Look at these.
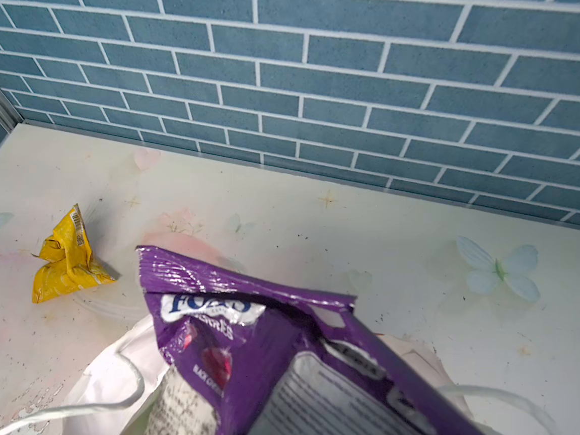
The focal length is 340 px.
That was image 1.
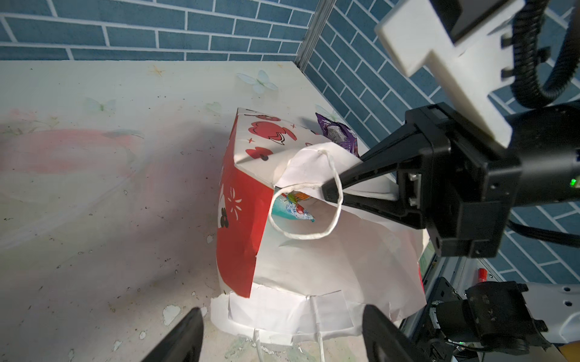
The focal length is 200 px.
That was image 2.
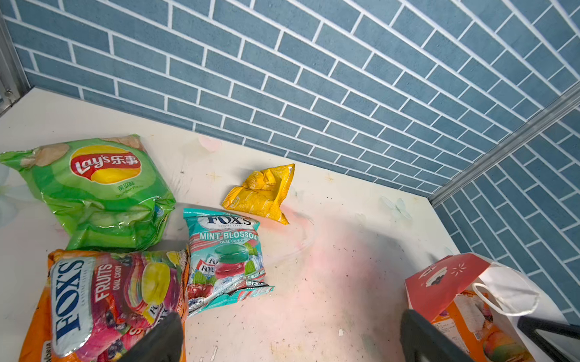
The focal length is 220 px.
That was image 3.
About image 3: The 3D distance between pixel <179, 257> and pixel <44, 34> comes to four hundred twenty-eight millimetres.
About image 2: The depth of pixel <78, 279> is two hundred thirty-two millimetres.
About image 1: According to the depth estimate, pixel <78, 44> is five hundred thirteen millimetres from the camera.
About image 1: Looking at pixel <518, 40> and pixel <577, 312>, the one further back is pixel <577, 312>.
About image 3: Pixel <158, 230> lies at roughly three hundred thirteen millimetres from the camera.
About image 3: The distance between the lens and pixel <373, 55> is four hundred seventy-four millimetres.
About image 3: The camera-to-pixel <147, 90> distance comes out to four hundred sixty-one millimetres.
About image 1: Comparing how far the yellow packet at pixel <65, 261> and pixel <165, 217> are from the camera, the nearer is the yellow packet at pixel <65, 261>.
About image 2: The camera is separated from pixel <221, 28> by four hundred ninety-nine millimetres.
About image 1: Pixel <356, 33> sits four hundred thirty-six millimetres from the camera.
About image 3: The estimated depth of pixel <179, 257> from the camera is two hundred eighty millimetres.
